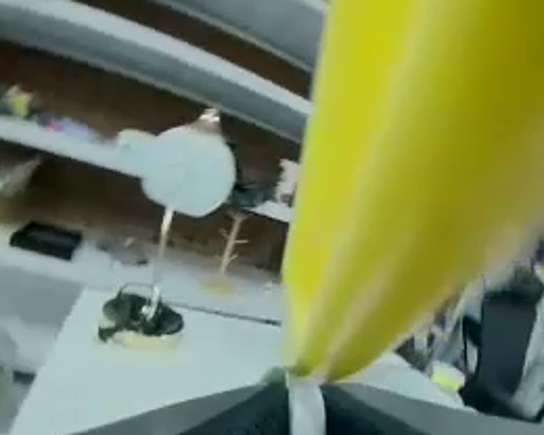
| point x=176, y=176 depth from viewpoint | 0.43m |
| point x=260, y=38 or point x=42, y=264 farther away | point x=260, y=38 |
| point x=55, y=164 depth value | 1.47m |
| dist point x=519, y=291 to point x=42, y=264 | 2.12m |
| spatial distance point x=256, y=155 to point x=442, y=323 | 1.61m |
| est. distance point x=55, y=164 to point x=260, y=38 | 1.30m |
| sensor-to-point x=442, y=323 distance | 1.84m |
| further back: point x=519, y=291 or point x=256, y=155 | point x=256, y=155 |
